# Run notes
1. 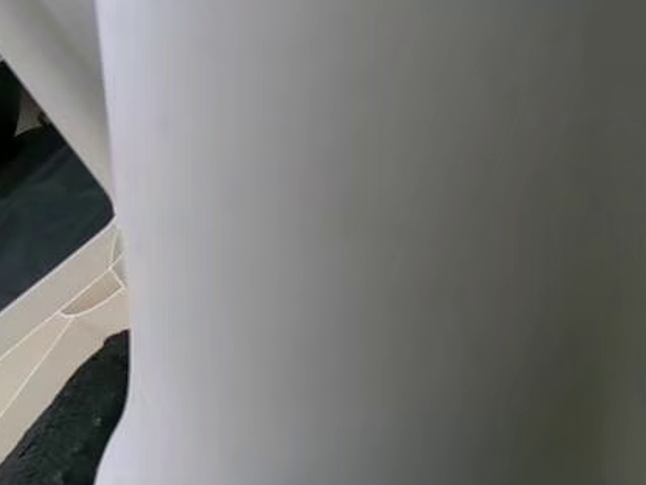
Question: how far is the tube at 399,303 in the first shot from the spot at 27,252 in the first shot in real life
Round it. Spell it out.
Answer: fifty-four centimetres

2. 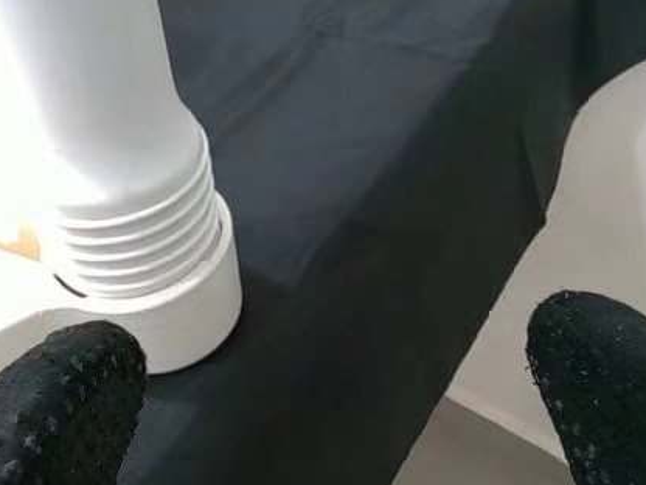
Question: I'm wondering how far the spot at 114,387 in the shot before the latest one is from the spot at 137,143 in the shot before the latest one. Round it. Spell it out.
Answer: three centimetres

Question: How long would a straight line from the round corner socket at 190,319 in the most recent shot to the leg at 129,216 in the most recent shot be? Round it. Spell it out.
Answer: four centimetres

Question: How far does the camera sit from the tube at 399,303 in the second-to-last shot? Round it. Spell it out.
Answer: five centimetres

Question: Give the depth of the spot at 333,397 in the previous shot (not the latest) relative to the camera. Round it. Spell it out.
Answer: five centimetres

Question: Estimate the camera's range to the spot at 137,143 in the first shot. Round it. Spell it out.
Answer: six centimetres

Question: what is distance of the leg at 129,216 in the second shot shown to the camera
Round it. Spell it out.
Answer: sixteen centimetres

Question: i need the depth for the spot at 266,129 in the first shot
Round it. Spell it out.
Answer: five centimetres

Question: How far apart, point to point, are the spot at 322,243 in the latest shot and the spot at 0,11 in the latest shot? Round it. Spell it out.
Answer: thirteen centimetres

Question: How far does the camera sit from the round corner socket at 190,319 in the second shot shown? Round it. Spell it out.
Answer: eighteen centimetres

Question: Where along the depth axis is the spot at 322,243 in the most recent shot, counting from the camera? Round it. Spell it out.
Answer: twenty-four centimetres

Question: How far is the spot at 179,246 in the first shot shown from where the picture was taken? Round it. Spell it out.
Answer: six centimetres

